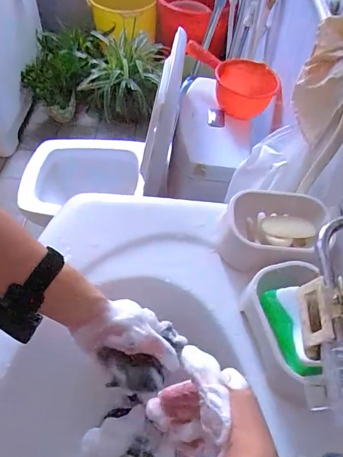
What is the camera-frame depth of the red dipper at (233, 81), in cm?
104.2
